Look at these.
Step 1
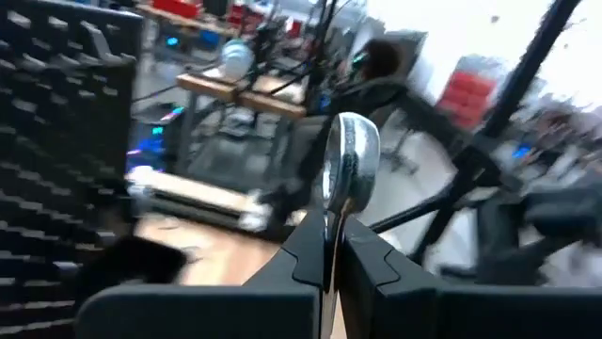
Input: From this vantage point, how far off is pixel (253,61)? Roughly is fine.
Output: 2190 mm.
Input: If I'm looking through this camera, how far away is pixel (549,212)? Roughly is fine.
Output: 349 mm.
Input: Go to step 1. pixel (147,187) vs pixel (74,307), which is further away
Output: Pixel (147,187).
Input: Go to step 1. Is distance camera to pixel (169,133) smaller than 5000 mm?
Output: Yes.
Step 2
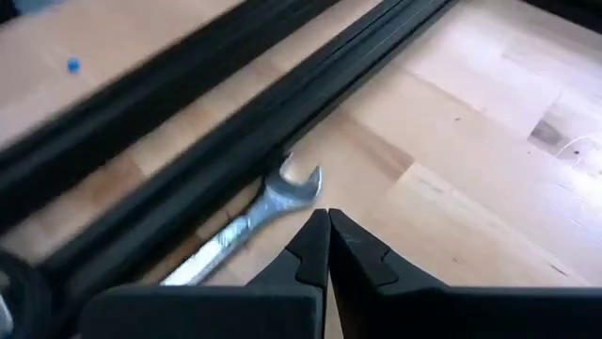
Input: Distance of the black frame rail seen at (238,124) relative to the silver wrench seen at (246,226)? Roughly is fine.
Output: 41 mm.
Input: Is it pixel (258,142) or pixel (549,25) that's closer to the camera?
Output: Pixel (258,142).
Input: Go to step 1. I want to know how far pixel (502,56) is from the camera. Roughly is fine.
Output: 4230 mm.
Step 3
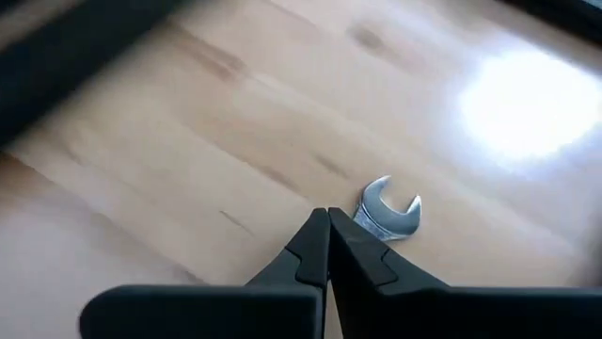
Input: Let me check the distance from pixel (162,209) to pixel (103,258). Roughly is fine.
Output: 25 mm.
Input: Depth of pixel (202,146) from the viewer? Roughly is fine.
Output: 126 mm.
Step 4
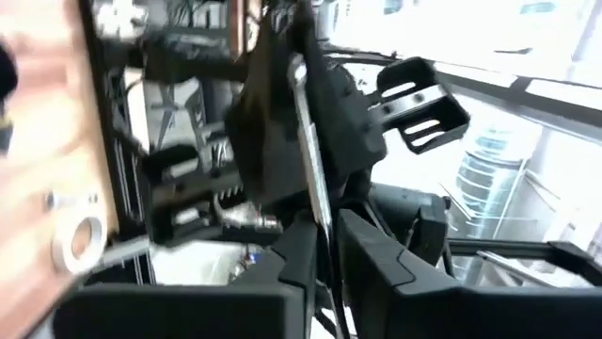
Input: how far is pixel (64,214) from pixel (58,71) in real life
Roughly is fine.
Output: 214 mm.
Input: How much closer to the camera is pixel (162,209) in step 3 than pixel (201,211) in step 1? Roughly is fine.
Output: 631 mm.
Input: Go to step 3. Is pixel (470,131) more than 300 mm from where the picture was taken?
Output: No.
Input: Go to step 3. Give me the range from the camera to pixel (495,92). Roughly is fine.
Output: 150 mm.
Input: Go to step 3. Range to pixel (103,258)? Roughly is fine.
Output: 106 mm.
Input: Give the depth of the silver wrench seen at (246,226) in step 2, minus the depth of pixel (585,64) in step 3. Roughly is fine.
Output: -40 mm.
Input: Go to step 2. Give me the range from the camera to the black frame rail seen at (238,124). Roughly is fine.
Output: 125 mm.
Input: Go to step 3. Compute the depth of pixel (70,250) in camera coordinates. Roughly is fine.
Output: 106 mm.
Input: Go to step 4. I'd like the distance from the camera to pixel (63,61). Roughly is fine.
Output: 447 mm.
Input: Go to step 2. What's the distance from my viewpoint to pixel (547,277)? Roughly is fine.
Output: 108 mm.
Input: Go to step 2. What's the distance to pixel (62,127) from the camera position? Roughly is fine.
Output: 126 mm.
